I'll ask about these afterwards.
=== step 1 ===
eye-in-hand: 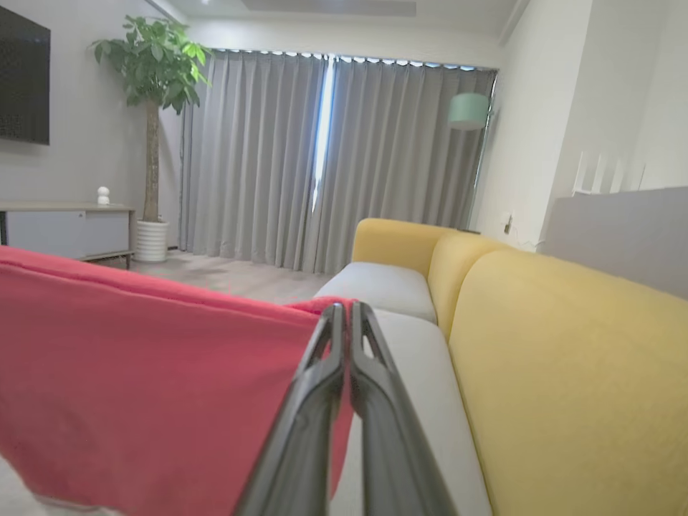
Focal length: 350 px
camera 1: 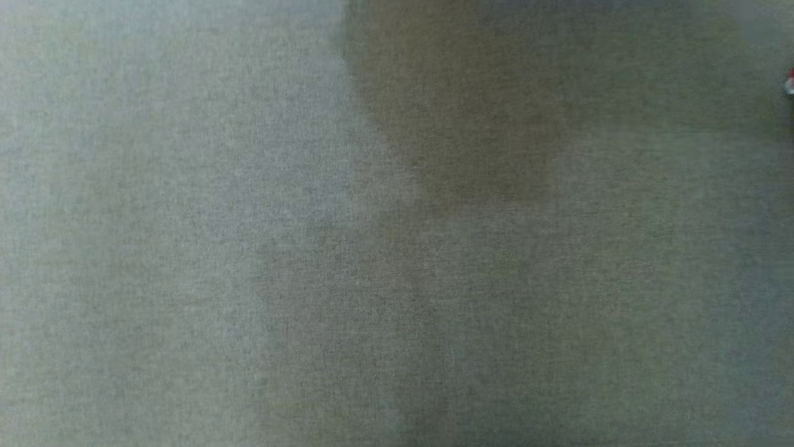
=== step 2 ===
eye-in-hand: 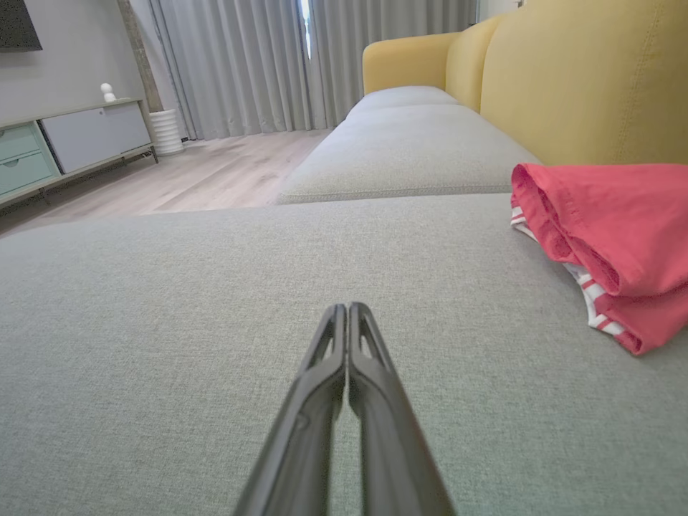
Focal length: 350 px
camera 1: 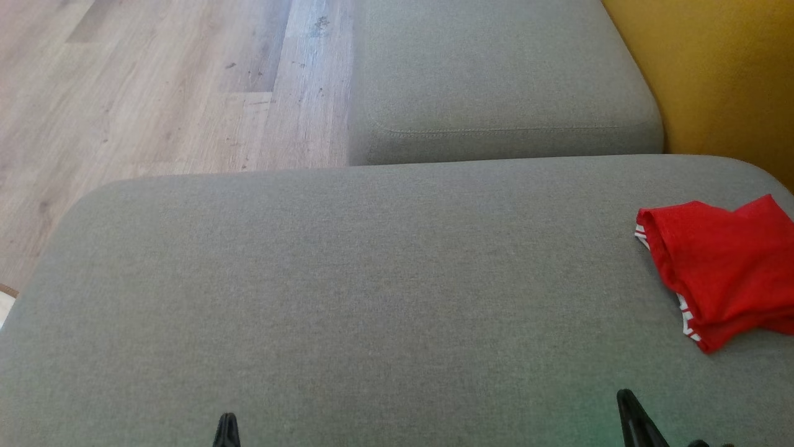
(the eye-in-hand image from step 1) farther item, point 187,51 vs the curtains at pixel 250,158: The curtains at pixel 250,158.
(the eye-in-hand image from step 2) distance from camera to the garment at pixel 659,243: 0.22m.
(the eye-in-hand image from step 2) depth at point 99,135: 2.38m.
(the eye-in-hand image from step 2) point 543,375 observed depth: 0.20m.
